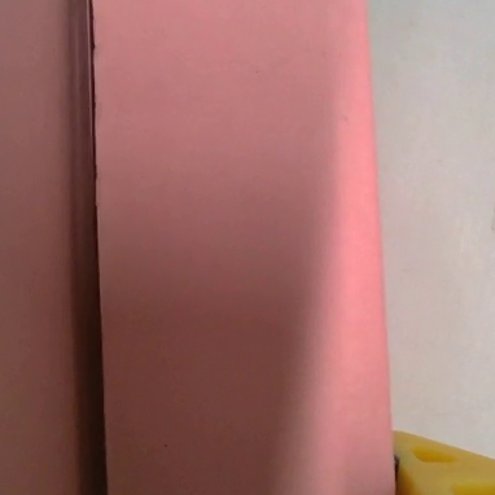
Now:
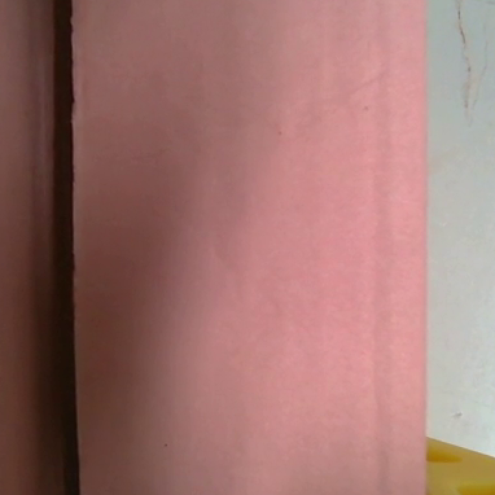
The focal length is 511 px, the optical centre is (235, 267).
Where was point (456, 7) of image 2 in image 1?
out of view
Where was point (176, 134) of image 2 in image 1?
out of view
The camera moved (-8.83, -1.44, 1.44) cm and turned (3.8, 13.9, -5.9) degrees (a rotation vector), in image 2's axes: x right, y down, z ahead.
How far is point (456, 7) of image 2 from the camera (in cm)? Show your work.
In image 1: out of view, so can't triangulate
Depth: about 16.5 cm
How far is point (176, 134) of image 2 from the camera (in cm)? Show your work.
In image 1: out of view, so can't triangulate
Depth: about 5.8 cm
